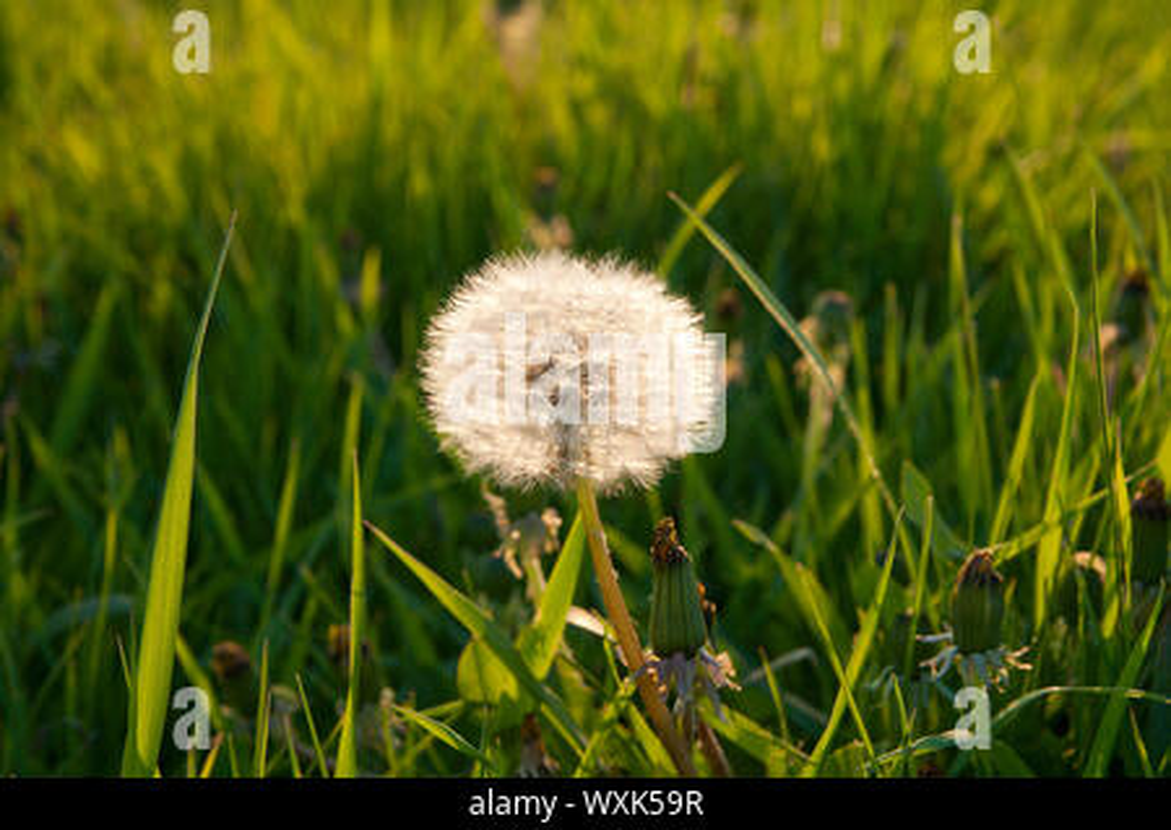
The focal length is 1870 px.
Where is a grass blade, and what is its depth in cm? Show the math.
Pixel: (170, 568)
Edge pixels: (139, 776), (232, 214)
Apparent size = sqrt((232 - 139)**2 + (776 - 214)**2) = 570 px
Physical size ~ 8.4 cm
Distance = focal length * physical size / apparent size = 1870 * 8.4 / 570 = 27.6 cm
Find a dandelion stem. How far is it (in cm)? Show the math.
Pixel: (628, 630)
Edge pixels: (578, 482), (680, 774)
Apparent size = sqrt((680 - 578)**2 + (774 - 482)**2) = 309 px
Physical size ~ 4.7 cm
Distance = focal length * physical size / apparent size = 1870 * 4.7 / 309 = 28.4 cm
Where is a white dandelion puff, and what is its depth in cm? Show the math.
Pixel: (571, 373)
Edge pixels: (422, 357), (722, 391)
Apparent size = sqrt((722 - 422)**2 + (391 - 357)**2) = 302 px
Physical size ~ 4.6 cm
Distance = focal length * physical size / apparent size = 1870 * 4.6 / 302 = 28.5 cm
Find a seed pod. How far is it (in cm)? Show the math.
Pixel: (675, 597)
Edge pixels: (664, 519), (685, 656)
Apparent size = sqrt((685 - 664)**2 + (656 - 519)**2) = 139 px
Physical size ~ 2.1 cm
Distance = focal length * physical size / apparent size = 1870 * 2.1 / 139 = 28.3 cm
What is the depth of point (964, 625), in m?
0.292
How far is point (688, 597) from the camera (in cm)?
27.7
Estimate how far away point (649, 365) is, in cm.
28.6
